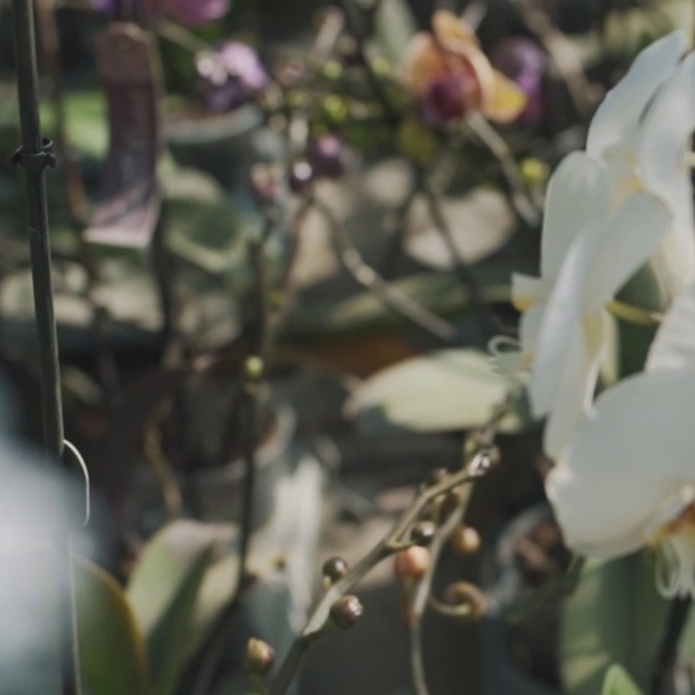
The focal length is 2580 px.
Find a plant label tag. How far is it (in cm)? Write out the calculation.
Position in the image: (128, 139)
Opposite edges: (127, 248), (132, 24)
Size in pixels = sqrt((132 - 127)^2 + (248 - 24)^2) = 224 px
Physical size: about 9.5 cm
Depth = focal length * physical size / size in pixels = 2580 * 9.5 / 224 = 109.4 cm
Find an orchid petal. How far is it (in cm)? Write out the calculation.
Position in the image: (629, 462)
Opposite edges: (575, 550), (686, 372)
Size in pixels = sqrt((686 - 575)^2 + (550 - 372)^2) = 210 px
Physical size: about 6.3 cm
Depth = focal length * physical size / size in pixels = 2580 * 6.3 / 210 = 77.4 cm
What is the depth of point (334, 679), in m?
1.394
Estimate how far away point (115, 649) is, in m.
1.143
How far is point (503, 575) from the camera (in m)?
1.363
